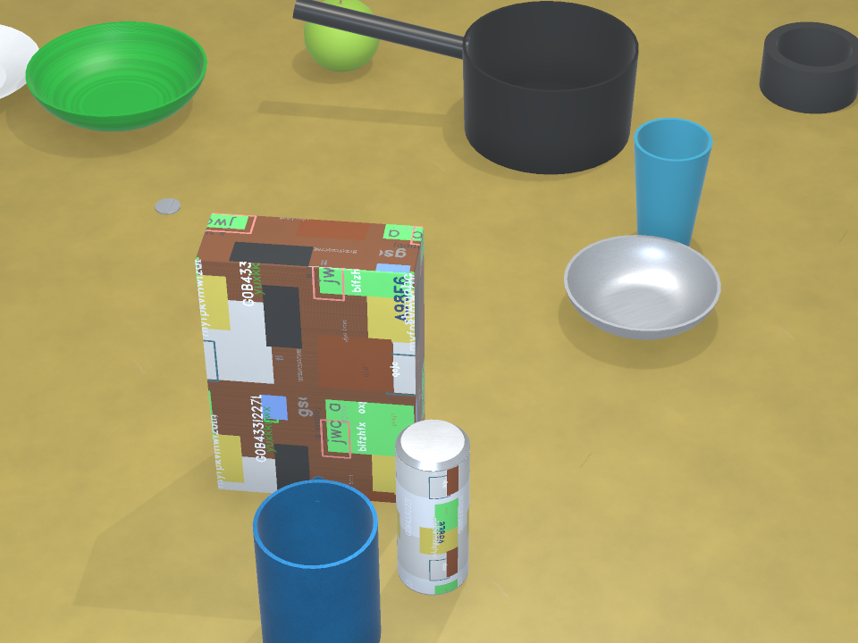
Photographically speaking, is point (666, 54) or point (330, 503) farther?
point (666, 54)

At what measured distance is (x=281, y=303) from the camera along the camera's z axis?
136.4 cm

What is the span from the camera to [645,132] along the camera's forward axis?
169.7 cm

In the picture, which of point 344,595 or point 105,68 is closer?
point 344,595

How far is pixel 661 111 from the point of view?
191.3 centimetres

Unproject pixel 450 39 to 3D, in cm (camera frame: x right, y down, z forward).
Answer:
(2.0, -27.3, 183.8)

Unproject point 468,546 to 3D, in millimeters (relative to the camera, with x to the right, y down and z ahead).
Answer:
(29, 166, 1398)

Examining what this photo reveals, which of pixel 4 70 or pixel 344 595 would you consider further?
pixel 4 70

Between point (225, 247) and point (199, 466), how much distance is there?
231 millimetres

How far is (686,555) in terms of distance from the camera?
56.48 inches

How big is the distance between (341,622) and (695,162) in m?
0.570

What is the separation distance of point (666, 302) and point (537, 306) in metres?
0.113

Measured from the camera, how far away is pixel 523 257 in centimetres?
172.4

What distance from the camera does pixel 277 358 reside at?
139.8 centimetres

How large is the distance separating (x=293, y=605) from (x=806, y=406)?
0.500 m

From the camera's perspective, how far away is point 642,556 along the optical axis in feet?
4.702

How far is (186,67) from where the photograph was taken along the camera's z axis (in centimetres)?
193.8
